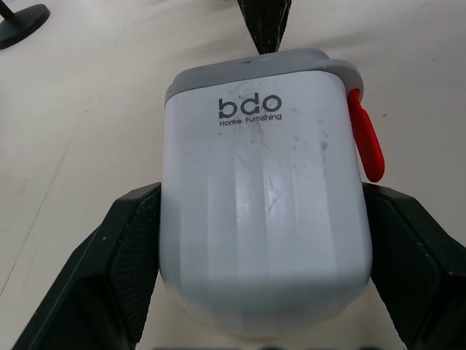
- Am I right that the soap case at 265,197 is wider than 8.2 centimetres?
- No
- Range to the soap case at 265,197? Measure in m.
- 0.076 metres
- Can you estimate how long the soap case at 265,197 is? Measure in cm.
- 8.4 centimetres
